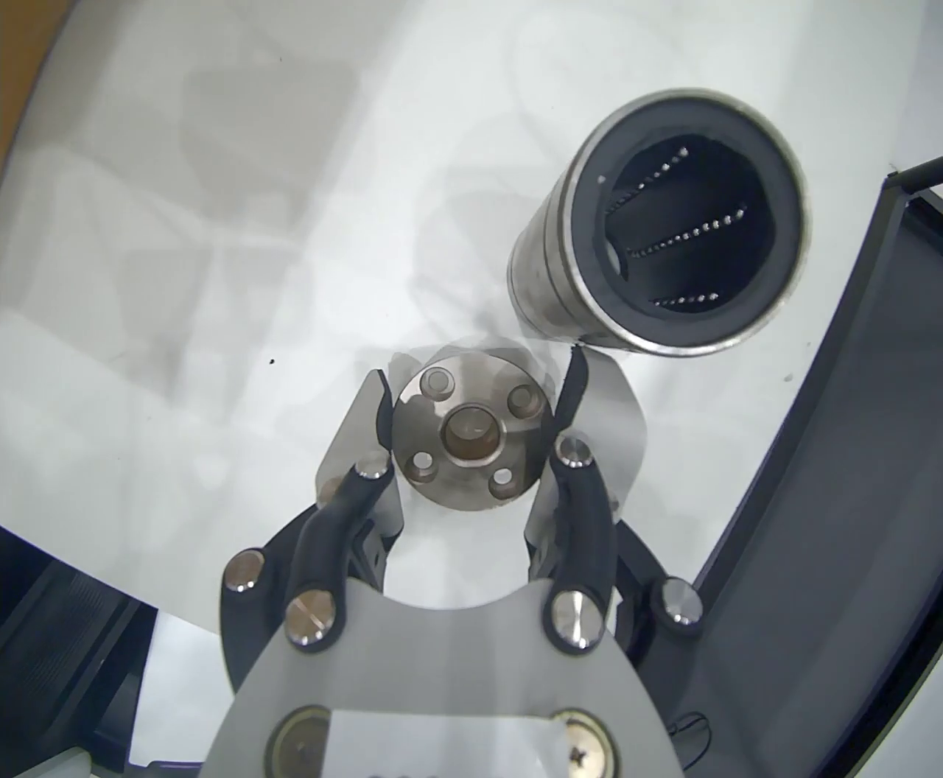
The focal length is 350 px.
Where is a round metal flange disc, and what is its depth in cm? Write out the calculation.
Position in the image: (473, 433)
Endpoints: (472, 352), (472, 510)
Apparent size = 510 − 352 = 158 px
Actual size ≈ 5.1 cm
Depth = focal length × actual size / apparent size = 350 × 5.1 / 158 = 11.3 cm
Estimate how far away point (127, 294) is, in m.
0.137
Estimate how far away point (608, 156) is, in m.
0.063
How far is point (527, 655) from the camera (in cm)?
5.4
